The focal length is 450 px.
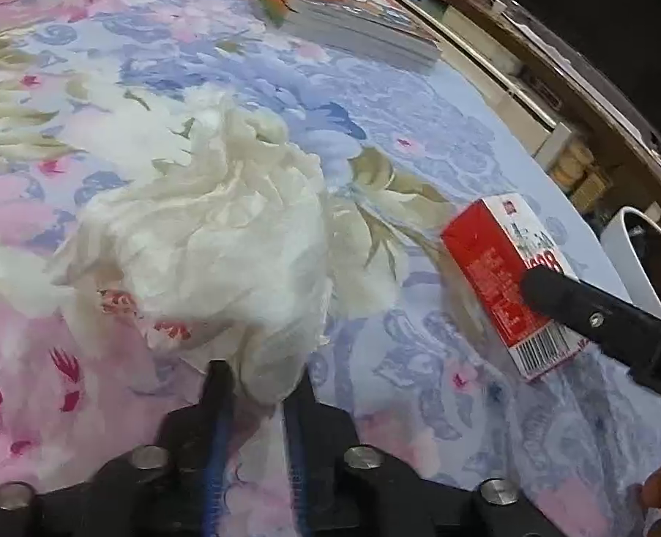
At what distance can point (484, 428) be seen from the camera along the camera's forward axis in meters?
0.17

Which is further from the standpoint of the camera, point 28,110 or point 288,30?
point 288,30

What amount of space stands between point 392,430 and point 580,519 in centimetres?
11.2

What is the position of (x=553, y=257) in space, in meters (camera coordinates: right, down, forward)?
(0.105, -0.004, 0.194)

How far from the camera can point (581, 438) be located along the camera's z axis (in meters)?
0.19

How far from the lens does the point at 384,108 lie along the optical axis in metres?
0.29

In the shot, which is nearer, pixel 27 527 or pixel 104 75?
pixel 27 527

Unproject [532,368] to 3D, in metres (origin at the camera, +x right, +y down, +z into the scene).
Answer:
(0.094, 0.045, 0.189)

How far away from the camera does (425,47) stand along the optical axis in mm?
364

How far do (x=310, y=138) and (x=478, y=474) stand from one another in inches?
6.83

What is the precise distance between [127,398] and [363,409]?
77 millimetres

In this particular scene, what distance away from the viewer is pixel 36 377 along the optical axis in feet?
0.35

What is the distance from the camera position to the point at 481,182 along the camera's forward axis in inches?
10.98

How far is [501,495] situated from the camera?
0.07 meters

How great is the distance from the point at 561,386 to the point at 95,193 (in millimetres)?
228

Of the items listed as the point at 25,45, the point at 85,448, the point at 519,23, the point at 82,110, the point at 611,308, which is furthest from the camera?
the point at 519,23

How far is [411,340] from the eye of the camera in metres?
0.17
